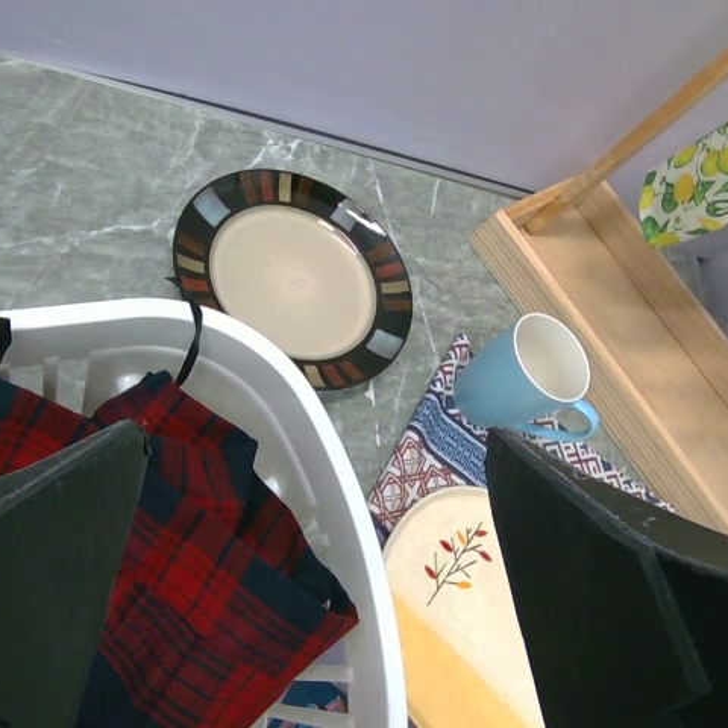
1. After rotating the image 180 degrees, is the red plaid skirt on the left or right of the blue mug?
right
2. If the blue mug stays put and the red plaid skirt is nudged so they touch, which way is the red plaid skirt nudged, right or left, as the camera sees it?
right
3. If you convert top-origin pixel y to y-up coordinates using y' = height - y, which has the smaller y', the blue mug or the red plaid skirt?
the red plaid skirt
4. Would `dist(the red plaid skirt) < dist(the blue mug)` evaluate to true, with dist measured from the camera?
yes
